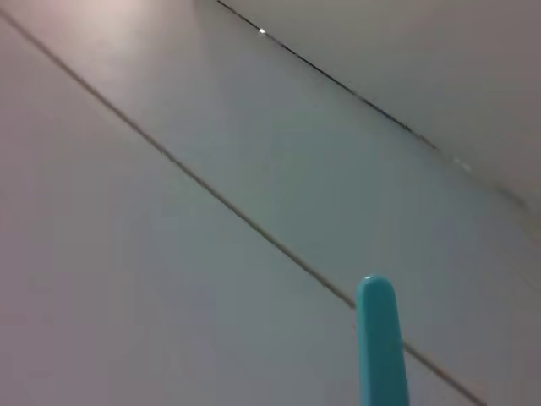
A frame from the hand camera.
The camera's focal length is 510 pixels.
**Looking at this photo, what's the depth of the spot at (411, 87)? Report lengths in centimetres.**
78.7 cm

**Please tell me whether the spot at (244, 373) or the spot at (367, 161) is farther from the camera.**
The spot at (367, 161)

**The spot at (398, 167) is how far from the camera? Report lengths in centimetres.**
72.3 cm

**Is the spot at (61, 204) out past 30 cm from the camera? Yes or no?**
Yes

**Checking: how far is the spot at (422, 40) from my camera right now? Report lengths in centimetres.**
74.5 cm

